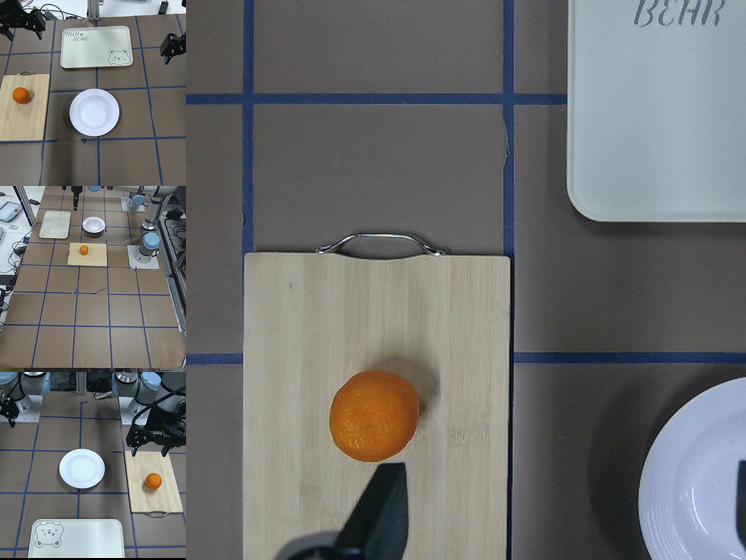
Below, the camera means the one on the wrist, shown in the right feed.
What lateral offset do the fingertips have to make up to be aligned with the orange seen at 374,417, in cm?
13.2 cm left
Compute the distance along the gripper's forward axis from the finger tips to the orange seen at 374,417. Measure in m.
approx. 0.255 m
